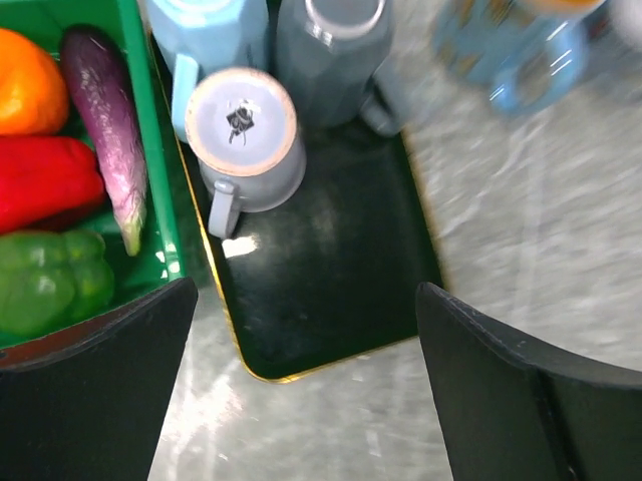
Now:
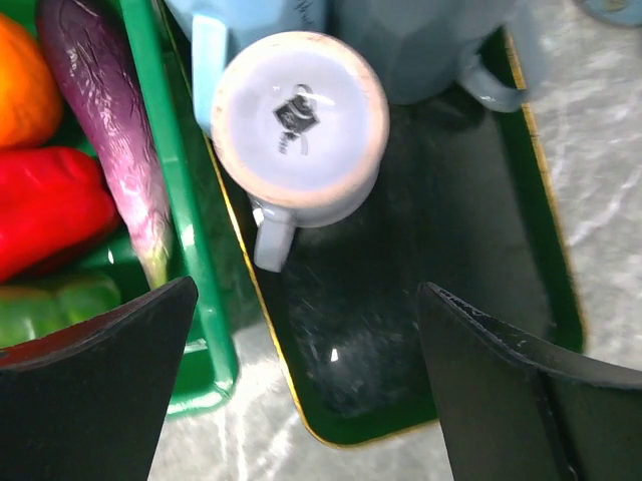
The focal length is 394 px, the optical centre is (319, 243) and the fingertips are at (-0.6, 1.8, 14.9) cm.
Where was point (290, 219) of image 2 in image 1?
[234, 191]
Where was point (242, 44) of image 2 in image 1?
[207, 75]
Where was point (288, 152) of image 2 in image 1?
[233, 143]
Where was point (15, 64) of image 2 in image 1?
[42, 77]
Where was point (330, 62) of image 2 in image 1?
[263, 88]
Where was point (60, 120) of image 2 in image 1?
[67, 119]
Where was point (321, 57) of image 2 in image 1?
[257, 85]
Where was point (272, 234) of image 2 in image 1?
[221, 204]
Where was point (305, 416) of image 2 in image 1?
[244, 359]
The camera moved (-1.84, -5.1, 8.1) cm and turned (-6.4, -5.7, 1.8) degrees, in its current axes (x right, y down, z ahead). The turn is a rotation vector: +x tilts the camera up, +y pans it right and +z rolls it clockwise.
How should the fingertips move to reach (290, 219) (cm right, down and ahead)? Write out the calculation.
In image 1: (234, 191)
Lens distortion: small
Without the rotation = (234, 191) rotated by (6.4, 5.7, -1.8) degrees = (271, 149)
Parallax in y = 149 - 219 = -70 px
Pixels from centre = 149 - 243 = -94 px
Depth = (focal length * move down - pixels from centre * move ahead) / parallax = (394 * (-5.1) - (-94) * 8.1) / (-70) = (-2009.4 - (-761.4)) / (-70) = -1248 / (-70) = 17.8 cm
Right of the camera = (x - centre x) * depth / focal length = (290 - 319) * 17.8 / 394 = -1.3 cm
Down from the camera = (y - centre y) * depth / focal length = (219 - 243) * 17.8 / 394 = -1.1 cm
From the fingertips = (right, down, depth) - fingertips = (-1.3, -1.1, 17.8) - (-0.6, 1.8, 14.9) = (-0.7, -2.9, 2.9) cm
Is that point where the fingertips would close? no
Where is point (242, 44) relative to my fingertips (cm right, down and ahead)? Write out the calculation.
In image 1: (207, 75)
Lens distortion: small
Without the rotation = (207, 75) rotated by (6.4, 5.7, -1.8) degrees = (237, 28)
Parallax in y = 28 - 44 = -16 px
Pixels from centre = 28 - 243 = -215 px
Depth = (focal length * move down - pixels from centre * move ahead) / parallax = (394 * (-5.1) - (-215) * 8.1) / (-16) = (-2009.4 - (-1741.5)) / (-16) = -267.9 / (-16) = 16.7 cm
Right of the camera = (x - centre x) * depth / focal length = (242 - 319) * 16.7 / 394 = -3.3 cm
Down from the camera = (y - centre y) * depth / focal length = (44 - 243) * 16.7 / 394 = -8.4 cm
From the fingertips = (right, down, depth) - fingertips = (-3.3, -8.4, 16.7) - (-0.6, 1.8, 14.9) = (-2.7, -10.2, 1.8) cm
Is that point where the fingertips would close? no
